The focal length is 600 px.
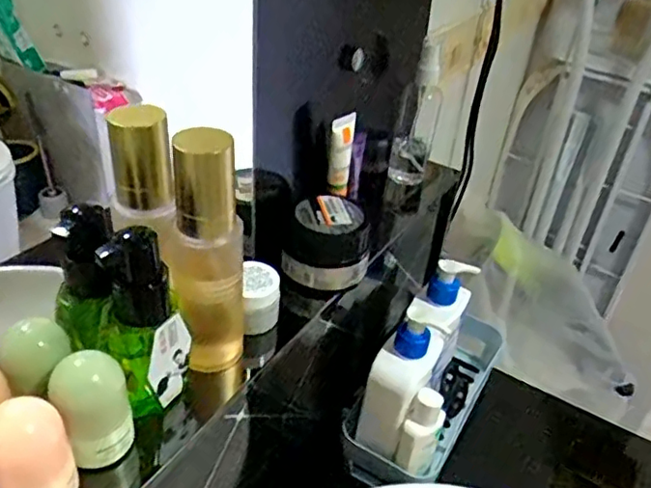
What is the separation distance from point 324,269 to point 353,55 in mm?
180

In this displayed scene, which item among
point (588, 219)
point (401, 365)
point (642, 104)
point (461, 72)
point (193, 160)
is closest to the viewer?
point (193, 160)

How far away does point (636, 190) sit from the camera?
1.256 metres

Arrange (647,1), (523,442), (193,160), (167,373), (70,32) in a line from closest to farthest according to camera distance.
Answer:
1. (193,160)
2. (167,373)
3. (523,442)
4. (647,1)
5. (70,32)

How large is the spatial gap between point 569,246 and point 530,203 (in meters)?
0.138

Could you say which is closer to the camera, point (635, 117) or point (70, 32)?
point (635, 117)

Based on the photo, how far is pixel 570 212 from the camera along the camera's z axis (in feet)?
4.225

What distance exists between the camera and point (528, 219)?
54.40 inches

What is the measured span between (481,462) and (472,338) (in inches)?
6.15

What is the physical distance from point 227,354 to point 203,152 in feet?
0.482

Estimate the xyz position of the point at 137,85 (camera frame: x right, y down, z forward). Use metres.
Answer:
(-0.772, -0.653, 2.484)

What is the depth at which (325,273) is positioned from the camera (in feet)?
1.509

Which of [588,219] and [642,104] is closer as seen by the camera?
[642,104]

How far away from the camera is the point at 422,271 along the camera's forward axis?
71.8 centimetres

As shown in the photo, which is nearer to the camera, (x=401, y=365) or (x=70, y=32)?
(x=401, y=365)

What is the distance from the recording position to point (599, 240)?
1.332 m

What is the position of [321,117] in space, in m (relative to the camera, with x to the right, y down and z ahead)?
(-0.004, -0.110, 0.525)

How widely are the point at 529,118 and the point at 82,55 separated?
6.648 feet

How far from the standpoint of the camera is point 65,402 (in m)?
0.304

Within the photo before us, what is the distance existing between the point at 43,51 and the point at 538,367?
2.429 m

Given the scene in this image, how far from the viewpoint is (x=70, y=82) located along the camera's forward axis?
2492 millimetres

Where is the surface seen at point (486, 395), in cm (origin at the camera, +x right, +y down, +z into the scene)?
(20.2, 19.1, 75.9)

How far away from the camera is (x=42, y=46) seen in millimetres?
2563
